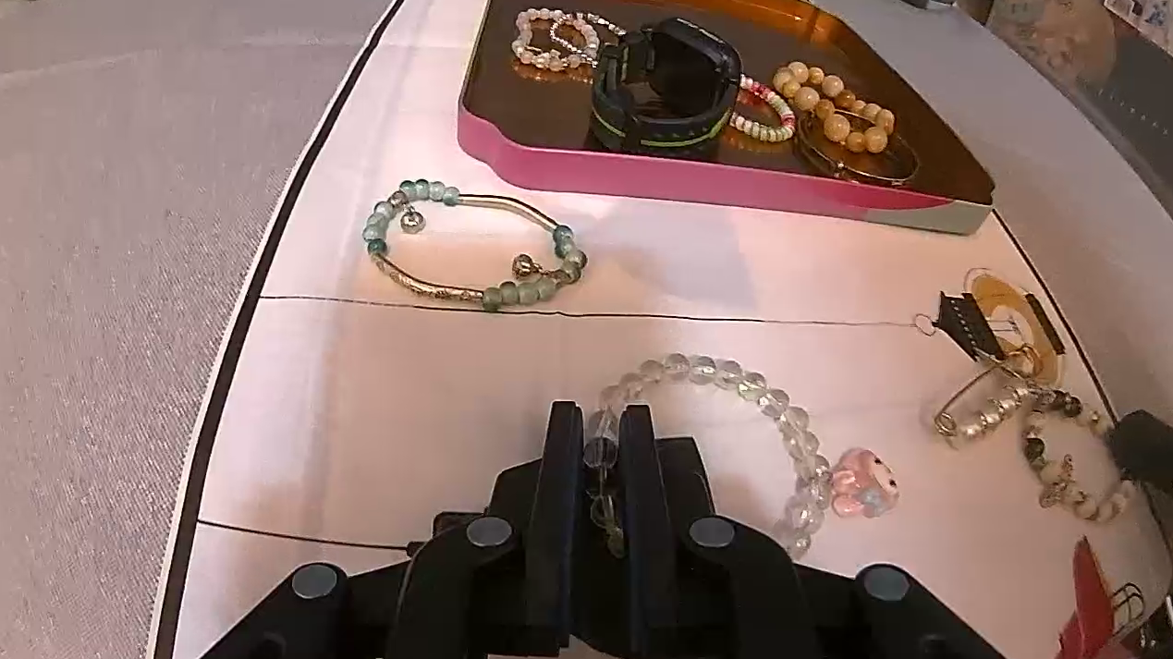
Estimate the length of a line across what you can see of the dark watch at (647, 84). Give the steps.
True size ≈ 5.5 cm
Opposite edges: (593, 80), (737, 92)
Apparent size = √((737 − 593)² + (92 − 80)²) = 144 px
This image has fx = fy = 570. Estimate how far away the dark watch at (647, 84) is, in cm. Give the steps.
Distance from the camera = focal length × true size / apparent size = 570 × 5.5 / 144 = 21.8 cm
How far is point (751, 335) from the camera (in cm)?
16.3
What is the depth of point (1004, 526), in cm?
12.7
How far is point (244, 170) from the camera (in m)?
0.17
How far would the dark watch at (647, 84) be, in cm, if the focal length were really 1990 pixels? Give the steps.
Distance from the camera = focal length × true size / apparent size = 1990 × 5.5 / 144 = 76.0 cm
